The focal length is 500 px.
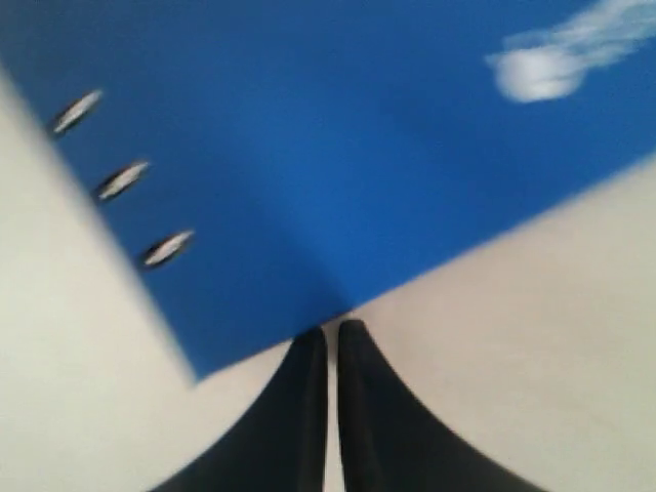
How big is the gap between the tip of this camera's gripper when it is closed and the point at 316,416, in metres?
0.04

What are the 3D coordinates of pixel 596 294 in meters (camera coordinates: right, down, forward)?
(0.057, 0.015, 0.107)

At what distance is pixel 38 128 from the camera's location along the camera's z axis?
149 millimetres

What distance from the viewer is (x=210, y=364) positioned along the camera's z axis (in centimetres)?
14.4

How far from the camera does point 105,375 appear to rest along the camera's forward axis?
0.516ft

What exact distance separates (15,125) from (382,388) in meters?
0.14

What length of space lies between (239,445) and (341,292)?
0.199ft

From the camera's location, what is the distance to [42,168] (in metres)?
0.15

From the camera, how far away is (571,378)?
0.365 feet

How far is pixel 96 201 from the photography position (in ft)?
0.48

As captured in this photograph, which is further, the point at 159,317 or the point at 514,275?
the point at 159,317

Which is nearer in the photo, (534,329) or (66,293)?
(534,329)

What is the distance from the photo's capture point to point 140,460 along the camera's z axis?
0.16 m

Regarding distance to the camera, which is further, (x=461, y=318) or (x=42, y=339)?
(x=42, y=339)

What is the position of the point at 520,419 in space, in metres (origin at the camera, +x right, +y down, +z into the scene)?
(0.044, 0.045, 0.117)

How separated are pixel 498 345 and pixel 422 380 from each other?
0.02 m

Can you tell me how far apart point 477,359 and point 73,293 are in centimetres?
11.9

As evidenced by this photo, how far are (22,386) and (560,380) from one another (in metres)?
0.17

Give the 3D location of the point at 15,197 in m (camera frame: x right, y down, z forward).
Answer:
(-0.096, -0.008, 0.157)

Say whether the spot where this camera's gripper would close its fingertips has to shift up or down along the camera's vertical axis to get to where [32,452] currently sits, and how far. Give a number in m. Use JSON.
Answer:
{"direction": "down", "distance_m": 0.043}

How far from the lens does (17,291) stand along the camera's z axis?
164mm

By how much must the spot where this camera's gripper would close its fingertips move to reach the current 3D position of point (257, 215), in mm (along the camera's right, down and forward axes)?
(-20, -36, 12)

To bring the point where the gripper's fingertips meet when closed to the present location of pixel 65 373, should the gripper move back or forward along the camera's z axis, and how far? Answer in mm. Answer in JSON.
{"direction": "forward", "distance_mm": 43}

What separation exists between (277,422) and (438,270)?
5.7 cm

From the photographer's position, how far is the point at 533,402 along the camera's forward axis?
0.12 m
